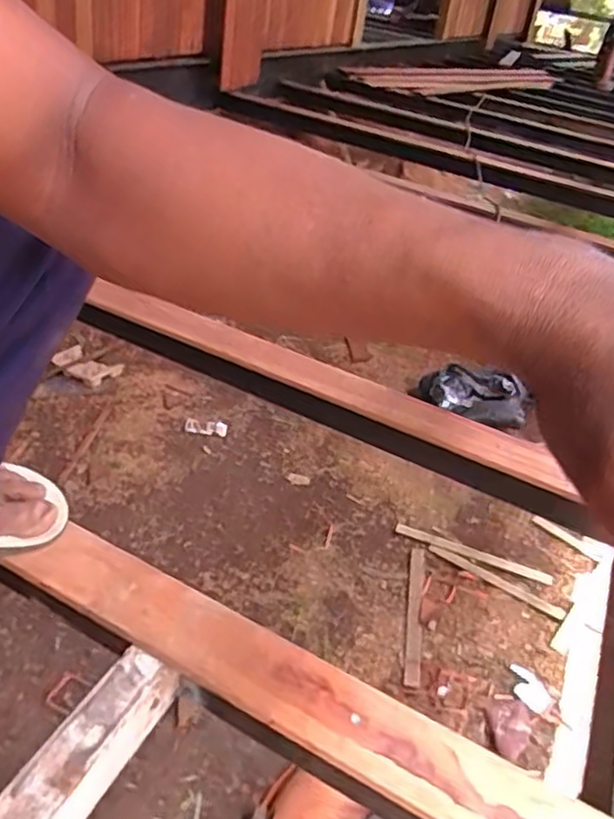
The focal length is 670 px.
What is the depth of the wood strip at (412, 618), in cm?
148.2
